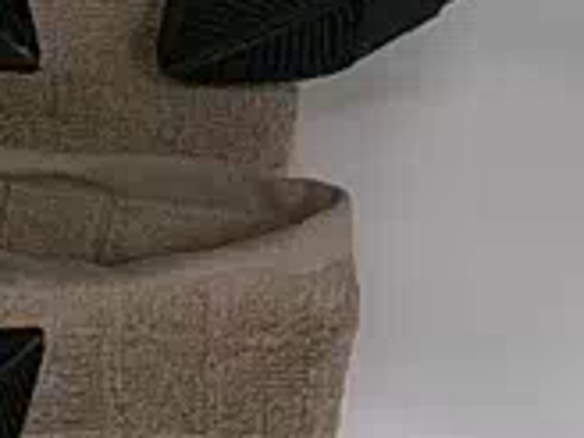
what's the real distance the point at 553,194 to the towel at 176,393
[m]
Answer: about 0.181 metres
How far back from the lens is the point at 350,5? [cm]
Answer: about 21.4 centimetres
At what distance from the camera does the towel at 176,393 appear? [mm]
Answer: about 229 millimetres
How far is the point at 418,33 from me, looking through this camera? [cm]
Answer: about 27.4 centimetres
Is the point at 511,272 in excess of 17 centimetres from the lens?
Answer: yes
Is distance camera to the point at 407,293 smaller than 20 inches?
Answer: yes
